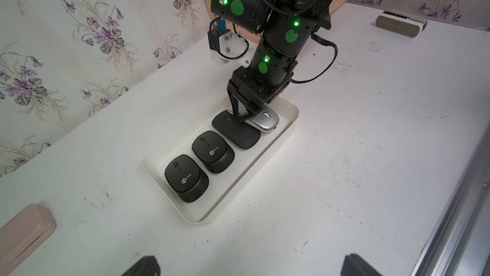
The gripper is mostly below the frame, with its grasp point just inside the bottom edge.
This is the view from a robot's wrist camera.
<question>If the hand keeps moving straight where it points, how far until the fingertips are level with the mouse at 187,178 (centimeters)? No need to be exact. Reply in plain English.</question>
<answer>It's 22 cm.</answer>
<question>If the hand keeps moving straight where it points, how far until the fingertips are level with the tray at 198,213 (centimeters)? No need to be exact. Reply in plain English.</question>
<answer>It's 19 cm.</answer>
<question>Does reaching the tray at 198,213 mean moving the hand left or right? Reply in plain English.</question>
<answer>Should be left.</answer>
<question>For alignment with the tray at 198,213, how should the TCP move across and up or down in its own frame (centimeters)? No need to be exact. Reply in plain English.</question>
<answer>To center the tray at 198,213 on the tool axis, the gripper moves 9 cm left and 15 cm down.</answer>
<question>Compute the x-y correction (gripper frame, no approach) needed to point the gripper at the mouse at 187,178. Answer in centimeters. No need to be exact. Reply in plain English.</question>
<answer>Move the gripper 11 cm left and 10 cm down.</answer>
